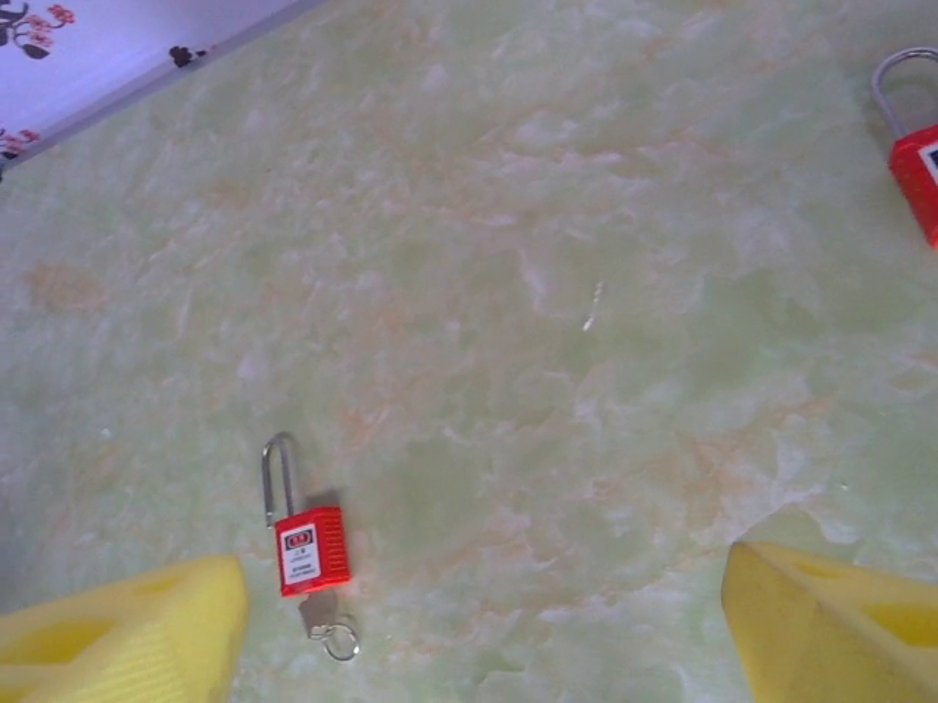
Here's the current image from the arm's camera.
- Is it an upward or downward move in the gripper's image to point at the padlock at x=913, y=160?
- Up.
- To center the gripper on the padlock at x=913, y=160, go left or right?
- Right.
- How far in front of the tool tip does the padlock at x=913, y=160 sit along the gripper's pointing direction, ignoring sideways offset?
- 17.4cm.
